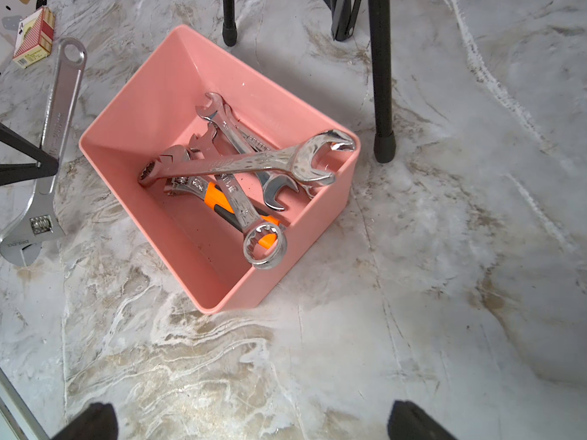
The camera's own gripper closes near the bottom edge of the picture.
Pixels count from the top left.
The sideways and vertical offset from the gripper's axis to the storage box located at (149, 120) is 118 mm left and 65 mm up.
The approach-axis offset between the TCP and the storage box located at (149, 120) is 280 mm.
